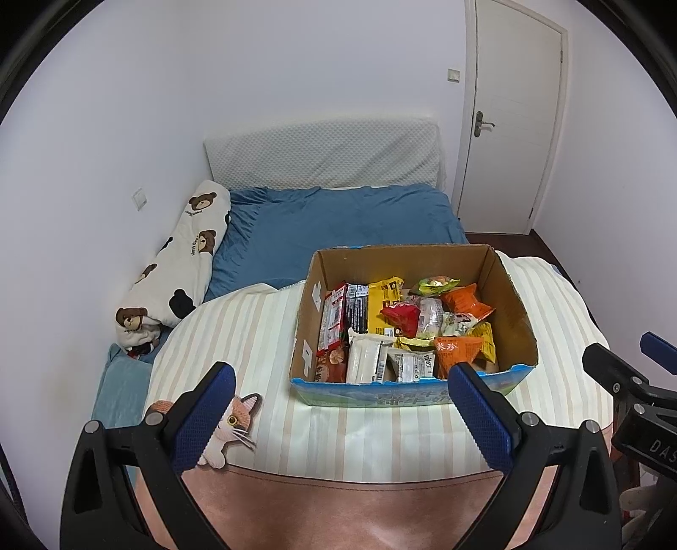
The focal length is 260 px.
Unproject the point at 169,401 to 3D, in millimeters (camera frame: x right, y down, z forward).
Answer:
(-321, 209, 364)

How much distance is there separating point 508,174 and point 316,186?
1434 millimetres

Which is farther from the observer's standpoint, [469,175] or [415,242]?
[469,175]

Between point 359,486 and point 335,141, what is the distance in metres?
1.609

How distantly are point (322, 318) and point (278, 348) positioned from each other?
97 millimetres

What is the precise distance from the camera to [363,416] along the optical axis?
14.20 inches

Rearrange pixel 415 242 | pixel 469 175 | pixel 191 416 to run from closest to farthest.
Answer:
pixel 191 416 → pixel 415 242 → pixel 469 175

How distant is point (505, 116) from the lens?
125.1cm

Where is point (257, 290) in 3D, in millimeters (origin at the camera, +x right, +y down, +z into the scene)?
(-199, 5, 573)

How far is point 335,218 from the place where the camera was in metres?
1.313

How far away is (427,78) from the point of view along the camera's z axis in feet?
3.789

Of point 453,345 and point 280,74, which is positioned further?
point 280,74

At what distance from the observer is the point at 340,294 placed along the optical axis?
1.571ft

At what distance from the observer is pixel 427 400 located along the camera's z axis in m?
0.337

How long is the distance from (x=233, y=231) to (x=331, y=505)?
4.327 feet

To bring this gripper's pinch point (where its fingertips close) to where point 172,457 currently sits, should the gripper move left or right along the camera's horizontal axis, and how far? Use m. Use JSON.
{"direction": "left", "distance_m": 0.051}

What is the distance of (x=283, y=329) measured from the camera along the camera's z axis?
1.494 ft

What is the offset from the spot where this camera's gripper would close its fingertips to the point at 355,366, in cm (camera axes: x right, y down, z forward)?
(1.6, 8.0, 23.6)

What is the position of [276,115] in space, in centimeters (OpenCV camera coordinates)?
(-42.2, -106.4, 131.9)

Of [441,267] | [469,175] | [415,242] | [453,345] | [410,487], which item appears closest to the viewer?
[410,487]

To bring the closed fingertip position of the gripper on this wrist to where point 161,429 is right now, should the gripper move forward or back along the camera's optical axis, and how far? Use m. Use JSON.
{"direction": "back", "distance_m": 0.072}

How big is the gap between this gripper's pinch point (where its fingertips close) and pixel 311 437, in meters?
0.289

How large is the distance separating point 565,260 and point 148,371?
8.469 ft

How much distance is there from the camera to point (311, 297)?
431mm

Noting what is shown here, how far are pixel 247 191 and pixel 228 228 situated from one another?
0.361 meters

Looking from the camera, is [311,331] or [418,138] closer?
[311,331]

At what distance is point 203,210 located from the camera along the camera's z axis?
121.2cm
